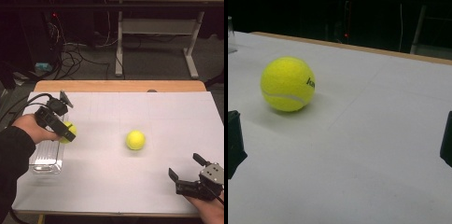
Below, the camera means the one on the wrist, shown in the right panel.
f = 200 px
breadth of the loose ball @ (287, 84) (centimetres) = 6.2
